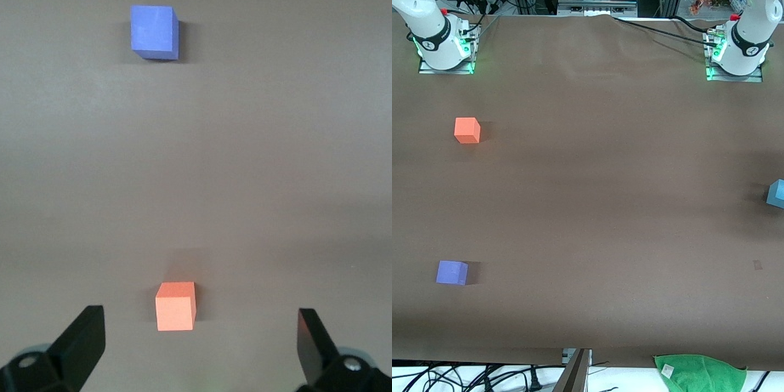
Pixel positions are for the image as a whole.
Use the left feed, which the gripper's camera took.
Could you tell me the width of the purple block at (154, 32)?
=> 71 millimeters
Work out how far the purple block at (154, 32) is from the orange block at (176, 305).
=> 435 millimeters
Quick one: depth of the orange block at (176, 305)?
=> 562 millimeters
